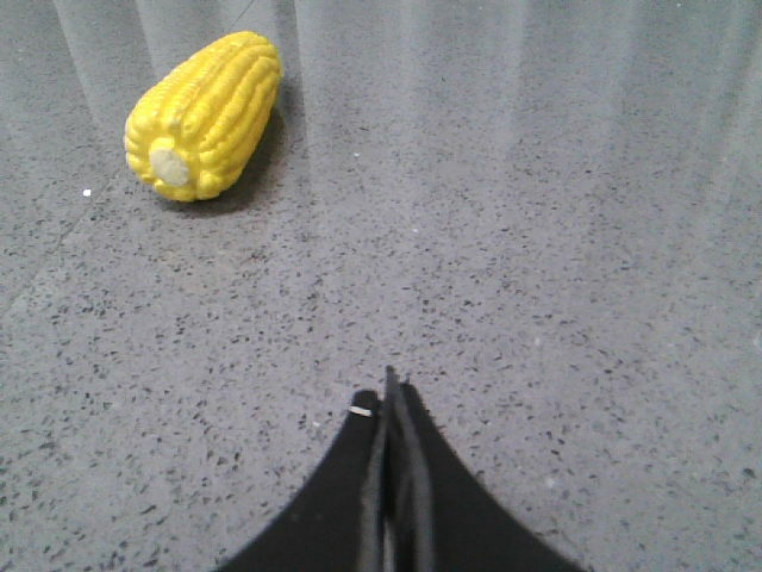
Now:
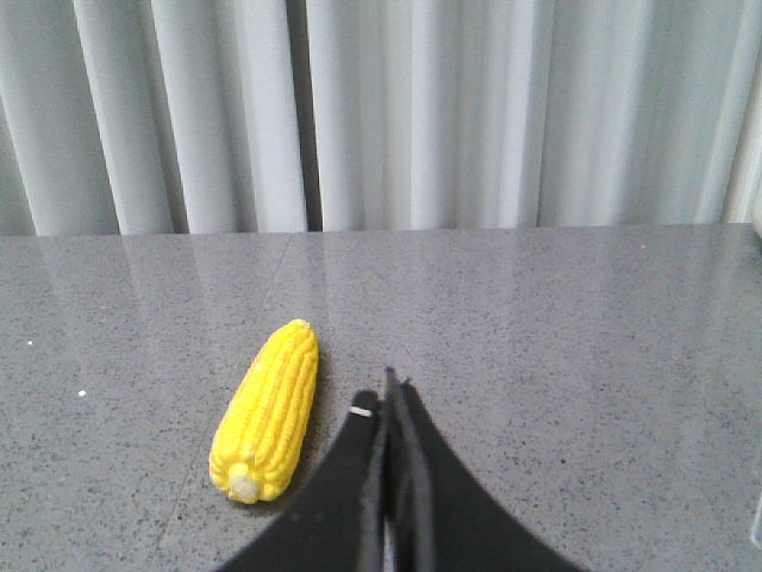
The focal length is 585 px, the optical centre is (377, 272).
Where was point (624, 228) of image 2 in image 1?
out of view
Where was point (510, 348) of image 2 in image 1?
[521, 82]
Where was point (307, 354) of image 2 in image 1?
[263, 57]
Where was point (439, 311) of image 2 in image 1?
[434, 54]
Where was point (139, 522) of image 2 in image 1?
[40, 222]
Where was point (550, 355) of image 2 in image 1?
[571, 87]
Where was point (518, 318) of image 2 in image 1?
[531, 59]
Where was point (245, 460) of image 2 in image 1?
[169, 129]
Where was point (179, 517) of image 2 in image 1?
[92, 218]
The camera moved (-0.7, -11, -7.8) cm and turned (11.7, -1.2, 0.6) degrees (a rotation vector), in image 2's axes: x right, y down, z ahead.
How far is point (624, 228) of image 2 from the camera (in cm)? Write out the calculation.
Same point in image 1: out of view, so can't triangulate
Estimated depth: about 74.8 cm
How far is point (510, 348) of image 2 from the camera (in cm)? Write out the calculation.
Same point in image 1: (521, 82)
Lens distortion: small
With the camera's turn undone = (521, 82) rotated by (-11.7, 1.2, -0.6) degrees = (526, 205)
Disparity in y = 205 - 348 = -143 px
Pixels from centre = 205 - 272 = -67 px
Depth = (focal length * move down - pixels from centre * move ahead) / disparity = (585 * (-11) - (-67) * (-7.8)) / (-143) = (-6435 - 522.6) / (-143) = -6957.6 / (-143) = 48.7 cm
